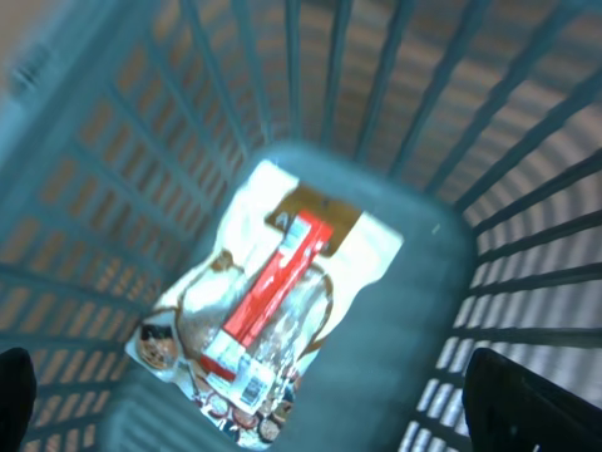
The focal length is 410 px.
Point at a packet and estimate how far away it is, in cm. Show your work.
Position in the image: (228, 339)
Edges: (193, 401), (328, 199)
Size in pixels = √((328 − 193)² + (401 − 199)²) = 243 px
True size ≈ 21.6 cm
Distance from the camera = focal length × true size / size in pixels = 410 × 21.6 / 243 = 36.4 cm
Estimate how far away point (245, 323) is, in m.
0.342
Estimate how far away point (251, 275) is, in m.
0.362
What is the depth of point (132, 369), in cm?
37.4
